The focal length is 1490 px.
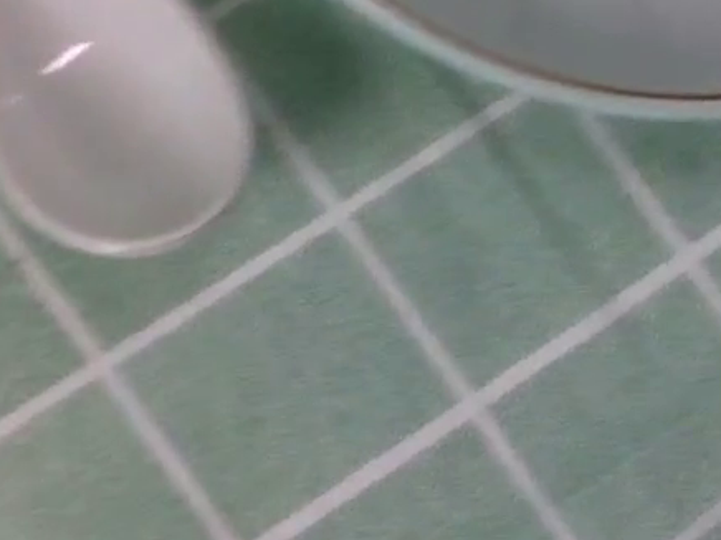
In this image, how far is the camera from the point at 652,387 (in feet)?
0.840

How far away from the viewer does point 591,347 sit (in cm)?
25.6

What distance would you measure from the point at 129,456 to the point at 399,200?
0.061 metres

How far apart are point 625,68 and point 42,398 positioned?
0.109m

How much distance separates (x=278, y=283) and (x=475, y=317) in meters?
0.034

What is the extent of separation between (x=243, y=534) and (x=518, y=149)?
7.9cm

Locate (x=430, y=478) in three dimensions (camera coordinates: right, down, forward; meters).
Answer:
(0.012, 0.035, 0.253)

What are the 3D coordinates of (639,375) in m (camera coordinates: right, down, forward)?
(0.048, 0.018, 0.256)

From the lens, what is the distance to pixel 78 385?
24.9 cm

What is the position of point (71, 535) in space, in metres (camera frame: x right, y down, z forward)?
(-0.046, 0.043, 0.249)

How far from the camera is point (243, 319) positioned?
25.1 centimetres

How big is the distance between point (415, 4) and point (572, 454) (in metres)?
0.081

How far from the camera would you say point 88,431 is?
0.250 meters

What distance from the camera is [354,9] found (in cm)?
23.6

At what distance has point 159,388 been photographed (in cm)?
25.0

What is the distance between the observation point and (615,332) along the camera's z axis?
0.840 ft

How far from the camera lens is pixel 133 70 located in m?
0.239

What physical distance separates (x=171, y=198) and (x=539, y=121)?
0.215ft
